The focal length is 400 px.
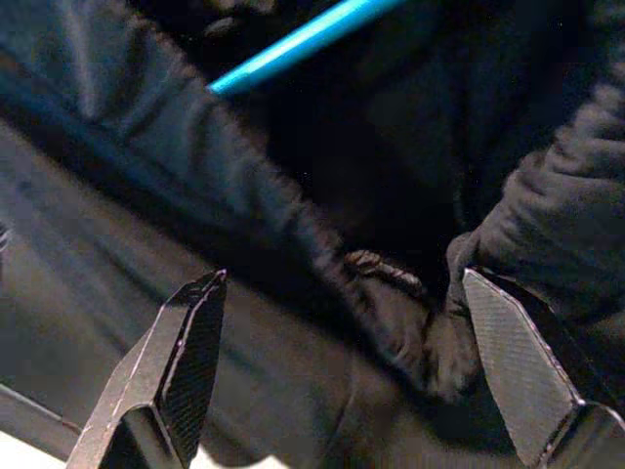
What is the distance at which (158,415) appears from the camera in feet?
0.228

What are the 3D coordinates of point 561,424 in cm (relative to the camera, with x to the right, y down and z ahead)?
(4.4, 3.5, 7.0)

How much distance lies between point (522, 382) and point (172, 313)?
0.076 metres

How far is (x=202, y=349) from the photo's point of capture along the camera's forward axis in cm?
8.7

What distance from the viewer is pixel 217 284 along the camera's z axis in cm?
10.4

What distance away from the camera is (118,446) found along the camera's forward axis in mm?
64

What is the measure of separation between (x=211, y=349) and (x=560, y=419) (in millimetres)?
71

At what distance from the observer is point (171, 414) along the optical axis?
7.2 centimetres

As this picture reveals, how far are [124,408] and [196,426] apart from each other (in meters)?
0.019

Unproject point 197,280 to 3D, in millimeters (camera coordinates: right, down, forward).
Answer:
(-30, 14, 104)

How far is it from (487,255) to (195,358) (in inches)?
3.17

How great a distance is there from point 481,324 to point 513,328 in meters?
0.016

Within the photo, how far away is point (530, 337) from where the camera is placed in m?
0.080

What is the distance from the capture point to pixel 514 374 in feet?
0.279

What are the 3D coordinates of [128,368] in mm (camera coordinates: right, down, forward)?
(-35, 27, 75)

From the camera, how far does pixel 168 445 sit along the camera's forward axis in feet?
0.236

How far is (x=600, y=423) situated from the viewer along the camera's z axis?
2.67 inches
